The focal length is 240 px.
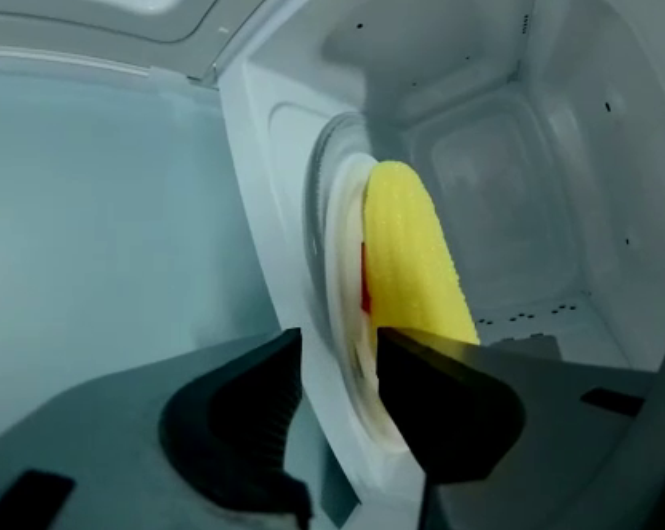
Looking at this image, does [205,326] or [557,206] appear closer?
[205,326]

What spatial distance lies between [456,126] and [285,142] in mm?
245

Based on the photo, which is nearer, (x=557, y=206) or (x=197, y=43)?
(x=197, y=43)

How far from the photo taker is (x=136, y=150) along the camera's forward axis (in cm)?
9.6

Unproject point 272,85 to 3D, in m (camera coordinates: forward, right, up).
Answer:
(0.114, -0.037, 0.103)

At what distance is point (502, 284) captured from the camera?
278mm

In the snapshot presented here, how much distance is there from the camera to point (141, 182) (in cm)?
9.9

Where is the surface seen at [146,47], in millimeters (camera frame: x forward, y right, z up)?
(75, -99, 105)

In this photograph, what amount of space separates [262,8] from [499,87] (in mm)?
282

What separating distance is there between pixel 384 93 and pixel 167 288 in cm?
23.3

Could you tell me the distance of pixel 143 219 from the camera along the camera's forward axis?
3.90 inches

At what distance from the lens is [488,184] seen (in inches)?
9.94

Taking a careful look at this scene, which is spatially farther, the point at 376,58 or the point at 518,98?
the point at 518,98

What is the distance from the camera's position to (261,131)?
0.108 m

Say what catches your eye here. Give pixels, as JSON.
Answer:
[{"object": "white plate", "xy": [352, 276]}, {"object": "yellow corn cob", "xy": [410, 259]}]

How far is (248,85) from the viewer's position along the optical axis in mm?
104

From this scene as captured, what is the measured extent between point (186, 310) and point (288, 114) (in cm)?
12.0

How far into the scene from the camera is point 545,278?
24.7 cm
